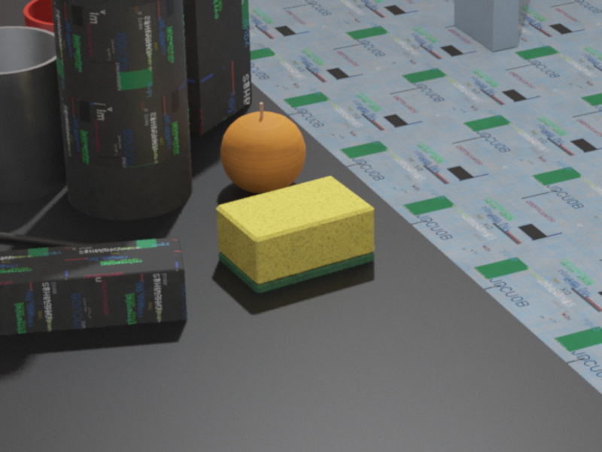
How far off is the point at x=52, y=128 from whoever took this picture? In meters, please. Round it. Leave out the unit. 1.5
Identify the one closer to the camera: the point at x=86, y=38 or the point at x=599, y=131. point at x=86, y=38
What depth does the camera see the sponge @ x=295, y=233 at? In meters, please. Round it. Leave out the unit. 1.3
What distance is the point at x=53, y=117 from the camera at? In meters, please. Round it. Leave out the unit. 1.4
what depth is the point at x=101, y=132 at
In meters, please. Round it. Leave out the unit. 1.4
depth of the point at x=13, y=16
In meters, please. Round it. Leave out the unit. 1.8
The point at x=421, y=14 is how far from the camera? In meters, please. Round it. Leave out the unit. 4.1
